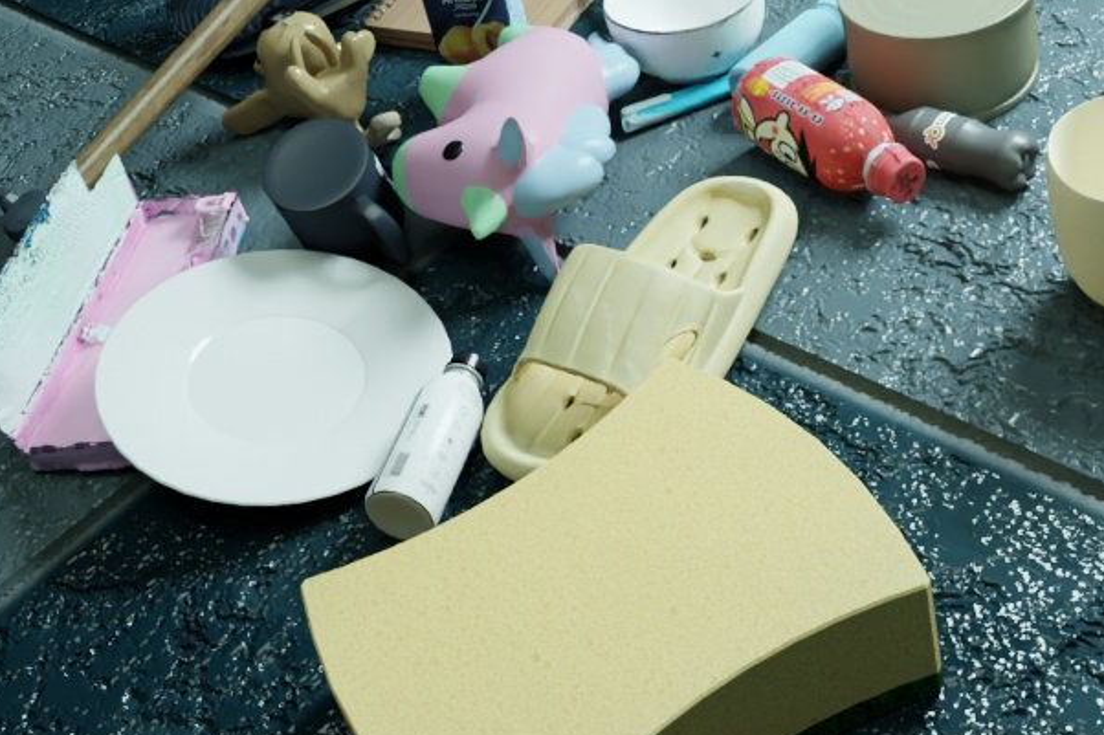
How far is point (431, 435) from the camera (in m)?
0.91
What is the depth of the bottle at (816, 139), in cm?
105.3
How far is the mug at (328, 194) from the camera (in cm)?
108.1
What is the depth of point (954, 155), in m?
1.03
